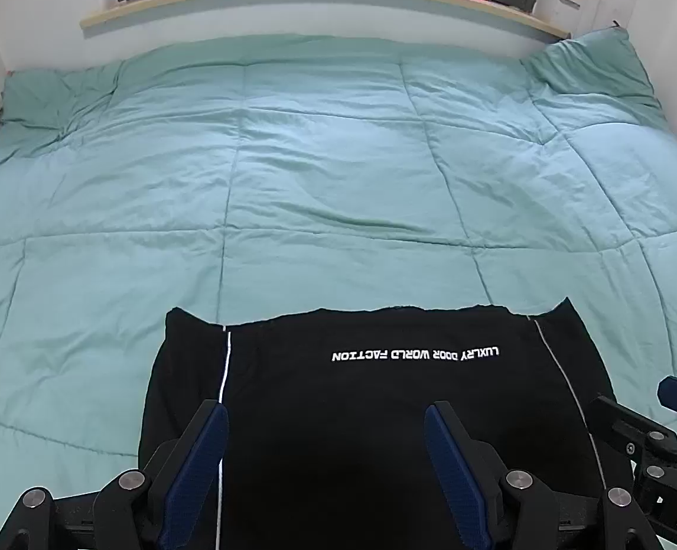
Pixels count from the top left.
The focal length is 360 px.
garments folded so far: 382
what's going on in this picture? a black garment with white lettering and thin pale stripes is laid out on a teal quilt, with dark gripper parts along the bottom edge.
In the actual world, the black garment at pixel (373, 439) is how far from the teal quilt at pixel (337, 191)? 39.5 centimeters.
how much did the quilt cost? can't tell from the photo
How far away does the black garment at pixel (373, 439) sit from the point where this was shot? 27.9 centimeters.
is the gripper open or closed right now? it looks open
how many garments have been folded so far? 382 garments have been folded so far.
